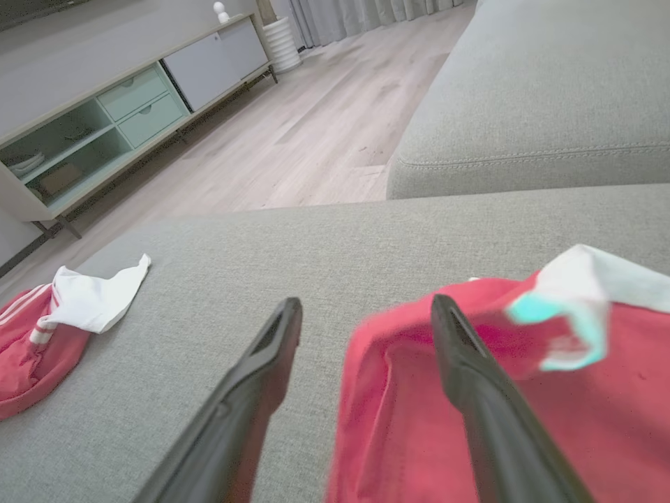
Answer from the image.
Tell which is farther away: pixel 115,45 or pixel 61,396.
Pixel 115,45.
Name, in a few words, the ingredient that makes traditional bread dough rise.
Yeast
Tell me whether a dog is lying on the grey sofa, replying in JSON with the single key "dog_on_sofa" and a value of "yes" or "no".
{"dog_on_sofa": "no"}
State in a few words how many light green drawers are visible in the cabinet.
Two drawers
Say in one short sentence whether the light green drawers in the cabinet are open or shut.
The light green drawers are shut.
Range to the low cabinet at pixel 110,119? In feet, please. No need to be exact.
6 feet.
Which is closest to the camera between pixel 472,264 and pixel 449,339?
Pixel 449,339.
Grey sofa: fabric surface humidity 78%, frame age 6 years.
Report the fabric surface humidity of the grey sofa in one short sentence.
The grey sofa's fabric surface humidity is 78%.
